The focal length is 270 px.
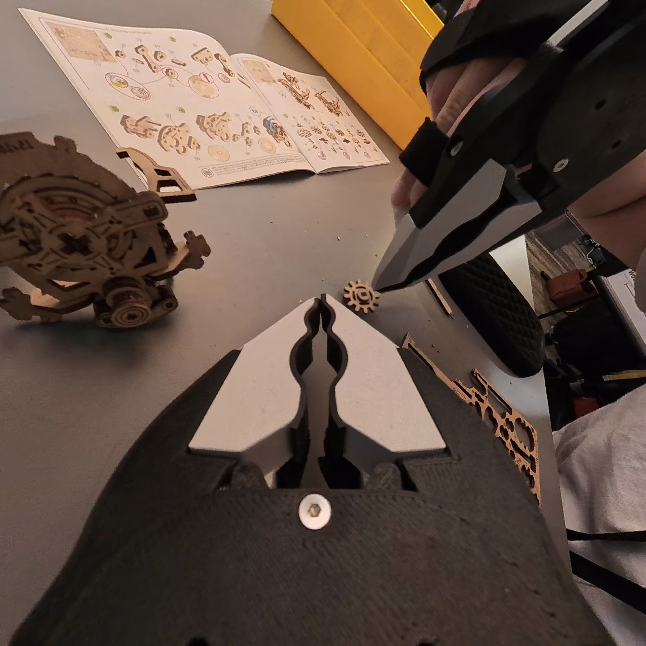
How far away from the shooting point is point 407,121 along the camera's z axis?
37.2 cm

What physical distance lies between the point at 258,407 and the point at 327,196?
23.0 cm

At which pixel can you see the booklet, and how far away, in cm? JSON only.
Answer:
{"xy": [195, 98], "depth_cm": 20.6}

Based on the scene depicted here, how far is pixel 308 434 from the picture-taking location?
0.493 feet

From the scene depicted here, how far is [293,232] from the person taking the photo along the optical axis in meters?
0.211

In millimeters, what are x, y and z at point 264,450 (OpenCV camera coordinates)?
(-14, 32, 67)

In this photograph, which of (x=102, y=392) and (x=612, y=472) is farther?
(x=612, y=472)

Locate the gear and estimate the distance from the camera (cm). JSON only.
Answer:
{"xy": [361, 297], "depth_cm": 21.5}

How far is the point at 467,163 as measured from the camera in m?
0.115

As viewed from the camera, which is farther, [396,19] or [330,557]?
[396,19]

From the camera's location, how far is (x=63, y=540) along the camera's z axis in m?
0.091

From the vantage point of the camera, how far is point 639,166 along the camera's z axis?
225 millimetres

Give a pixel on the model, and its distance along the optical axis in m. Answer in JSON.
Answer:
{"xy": [87, 251], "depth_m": 0.084}

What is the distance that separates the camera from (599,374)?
1312mm

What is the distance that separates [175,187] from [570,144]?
0.162 meters

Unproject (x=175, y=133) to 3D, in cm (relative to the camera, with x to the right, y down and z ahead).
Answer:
(-10.2, -13.1, 18.7)

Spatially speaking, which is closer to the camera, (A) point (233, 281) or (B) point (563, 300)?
(A) point (233, 281)

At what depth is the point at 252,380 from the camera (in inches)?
3.28

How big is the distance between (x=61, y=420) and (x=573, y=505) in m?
0.416

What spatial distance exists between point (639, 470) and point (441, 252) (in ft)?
0.962

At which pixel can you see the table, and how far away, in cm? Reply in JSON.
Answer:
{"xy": [244, 244], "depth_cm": 18.2}
